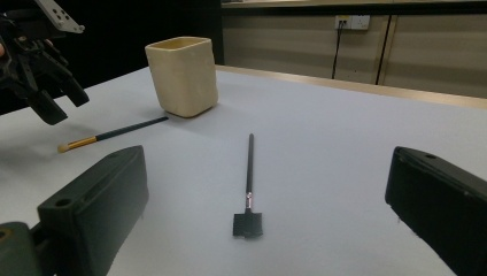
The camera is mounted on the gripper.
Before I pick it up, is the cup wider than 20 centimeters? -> no
